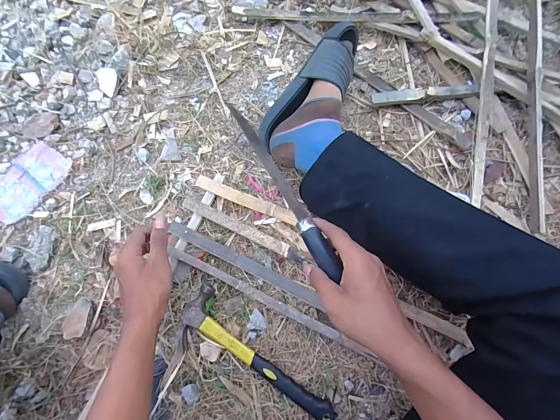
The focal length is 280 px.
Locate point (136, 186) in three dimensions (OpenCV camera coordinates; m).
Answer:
(-0.270, -0.043, 0.535)

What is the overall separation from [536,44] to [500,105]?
10.7 centimetres

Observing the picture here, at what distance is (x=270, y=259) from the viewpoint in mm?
478

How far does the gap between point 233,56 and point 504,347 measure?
0.656 m

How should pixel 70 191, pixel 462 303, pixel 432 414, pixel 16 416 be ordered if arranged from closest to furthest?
1. pixel 432 414
2. pixel 462 303
3. pixel 16 416
4. pixel 70 191

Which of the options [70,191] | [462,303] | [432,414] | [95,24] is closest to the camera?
[432,414]

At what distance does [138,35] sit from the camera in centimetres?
59.6

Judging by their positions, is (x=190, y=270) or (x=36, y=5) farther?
(x=36, y=5)

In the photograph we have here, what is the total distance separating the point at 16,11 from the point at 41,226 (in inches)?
19.76

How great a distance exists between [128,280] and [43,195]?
1.103 ft

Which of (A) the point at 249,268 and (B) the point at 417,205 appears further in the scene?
(A) the point at 249,268

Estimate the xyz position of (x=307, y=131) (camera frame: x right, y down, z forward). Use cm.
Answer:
(4.4, -12.9, 46.7)

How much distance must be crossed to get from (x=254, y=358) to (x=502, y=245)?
359 mm

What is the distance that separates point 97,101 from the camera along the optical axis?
0.590m

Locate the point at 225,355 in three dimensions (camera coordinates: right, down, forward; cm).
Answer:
(-8.4, 22.4, 43.8)

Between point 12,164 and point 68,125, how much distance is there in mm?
122

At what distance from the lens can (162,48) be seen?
61.6 centimetres

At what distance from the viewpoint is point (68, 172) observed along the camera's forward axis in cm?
54.4

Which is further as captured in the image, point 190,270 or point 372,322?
point 190,270

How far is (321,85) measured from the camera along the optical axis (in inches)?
18.71

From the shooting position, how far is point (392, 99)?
54.1 cm

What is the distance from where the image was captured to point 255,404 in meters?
0.416

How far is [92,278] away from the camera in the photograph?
484 millimetres
